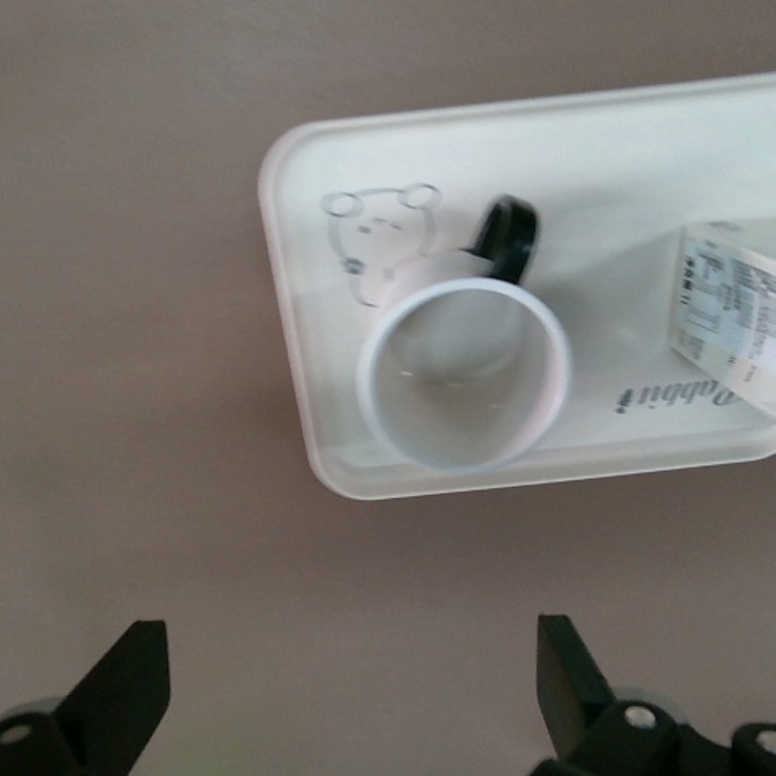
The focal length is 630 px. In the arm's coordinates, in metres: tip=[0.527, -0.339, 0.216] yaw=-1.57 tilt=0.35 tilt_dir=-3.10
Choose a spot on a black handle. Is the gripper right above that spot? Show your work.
Black handle: pixel (508, 233)
Spot straight below the gripper: (367, 408)
Error right in the image ~ 0.064 m
Error up in the image ~ 0.073 m
Image right, in the arm's axes = (cos(yaw), sin(yaw)) = (cos(-1.57), sin(-1.57)) = (0.001, -1.000)
Image up, in the arm's axes = (-sin(yaw), cos(yaw)) = (1.000, 0.001)
Move = error right * image right + error up * image up = 0.064 * (0.001, -1.000) + 0.073 * (1.000, 0.001) = (0.073, -0.064) m
Target = tip + move = (0.527, -0.339) + (0.073, -0.064) = (0.600, -0.403) m
Distance to move = sqrt(0.073**2 + (-0.064)**2) = 0.097 m
Lined up (within 0.02 m)? 0.097 >= 0.02, so no
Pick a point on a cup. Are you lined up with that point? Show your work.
Cup: pixel (464, 359)
Spot straight below the gripper: (367, 408)
Error right in the image ~ 0.055 m
Error up in the image ~ -0.012 m, after correcting for the viewing angle (in raw pixels, the point is above the landing spot)
Image right, in the arm's axes = (cos(yaw), sin(yaw)) = (cos(-1.57), sin(-1.57)) = (0.001, -1.000)
Image up, in the arm's axes = (-sin(yaw), cos(yaw)) = (1.000, 0.001)
Move = error right * image right + error up * image up = 0.055 * (0.001, -1.000) + (-0.012) * (1.000, 0.001) = (-0.012, -0.055) m
Target = tip + move = (0.527, -0.339) + (-0.012, -0.055) = (0.515, -0.394) m
Distance to move = sqrt((-0.012)**2 + (-0.055)**2) = 0.056 m
Lined up (within 0.02 m)? 0.056 >= 0.02, so no
